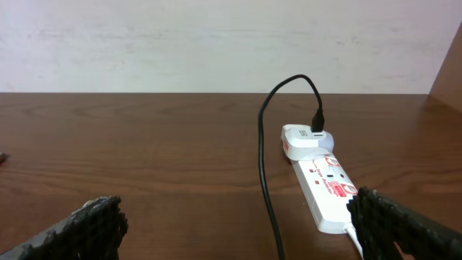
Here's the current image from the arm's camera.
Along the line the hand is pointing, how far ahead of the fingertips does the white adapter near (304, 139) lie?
22.8cm

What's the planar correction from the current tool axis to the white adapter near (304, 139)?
10.6cm to the right, 8.1cm down

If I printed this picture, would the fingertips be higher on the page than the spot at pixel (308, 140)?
no

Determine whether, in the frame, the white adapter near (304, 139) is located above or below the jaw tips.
above

